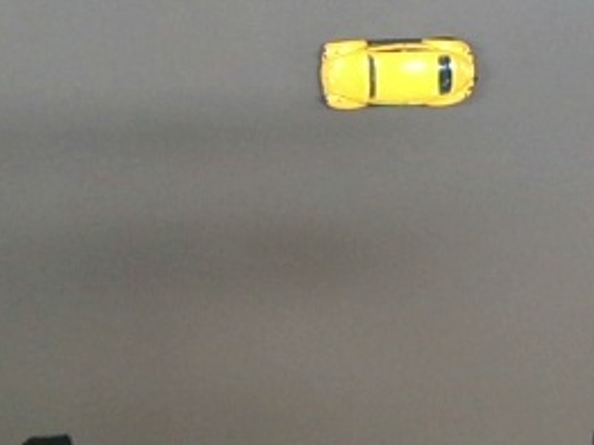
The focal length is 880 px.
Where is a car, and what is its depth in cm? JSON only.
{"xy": [395, 73], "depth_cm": 58.3}
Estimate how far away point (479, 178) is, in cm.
63.7
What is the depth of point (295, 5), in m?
0.623
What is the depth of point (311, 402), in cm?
67.4
